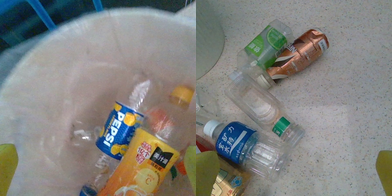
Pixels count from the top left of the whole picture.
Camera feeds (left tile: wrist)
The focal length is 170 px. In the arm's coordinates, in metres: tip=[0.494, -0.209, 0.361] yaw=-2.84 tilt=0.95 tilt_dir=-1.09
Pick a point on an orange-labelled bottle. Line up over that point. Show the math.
Orange-labelled bottle: at (146, 165)
Spot straight below the gripper: (128, 165)
Gap right in the picture ≈ 0.023 m
Gap up in the picture ≈ 0.000 m
Picture right, in the arm's axes = (cos(yaw), sin(yaw)) = (cos(-2.84), sin(-2.84)) = (-0.955, -0.297)
Picture up, in the arm's axes = (-sin(yaw), cos(yaw)) = (0.297, -0.955)
Move = gap right · picture right + gap up · picture up = 0.023 · (-0.955, -0.297) + 0.000 · (0.297, -0.955) = (-0.022, -0.007) m
Goal = tip + move = (0.494, -0.209) + (-0.022, -0.007) = (0.472, -0.216) m
Distance to move = √((-0.022)² + (-0.007)²) = 0.023 m
Already lined up (within 0.02 m)? 0.023 ≥ 0.02, so no
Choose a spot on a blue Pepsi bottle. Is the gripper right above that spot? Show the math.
Blue Pepsi bottle: at (117, 130)
Spot straight below the gripper: (128, 165)
Gap right in the picture ≈ -0.013 m
Gap up in the picture ≈ 0.049 m
Picture right, in the arm's axes = (cos(yaw), sin(yaw)) = (cos(-2.84), sin(-2.84)) = (-0.955, -0.297)
Picture up, in the arm's axes = (-sin(yaw), cos(yaw)) = (0.297, -0.955)
Move = gap right · picture right + gap up · picture up = -0.013 · (-0.955, -0.297) + 0.049 · (0.297, -0.955) = (0.027, -0.043) m
Goal = tip + move = (0.494, -0.209) + (0.027, -0.043) = (0.521, -0.252) m
Distance to move = √(0.027² + (-0.043)²) = 0.051 m
Lined up (within 0.02 m)? 0.051 ≥ 0.02, so no
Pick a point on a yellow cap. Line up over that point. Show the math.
Yellow cap: at (183, 92)
Spot straight below the gripper: (128, 165)
Gap right in the picture ≈ 0.080 m
Gap up in the picture ≈ 0.087 m
Picture right, in the arm's axes = (cos(yaw), sin(yaw)) = (cos(-2.84), sin(-2.84)) = (-0.955, -0.297)
Picture up, in the arm's axes = (-sin(yaw), cos(yaw)) = (0.297, -0.955)
Move = gap right · picture right + gap up · picture up = 0.080 · (-0.955, -0.297) + 0.087 · (0.297, -0.955) = (-0.051, -0.107) m
Goal = tip + move = (0.494, -0.209) + (-0.051, -0.107) = (0.443, -0.316) m
Distance to move = √((-0.051)² + (-0.107)²) = 0.119 m
Already lined up (within 0.02 m)? 0.119 ≥ 0.02, so no
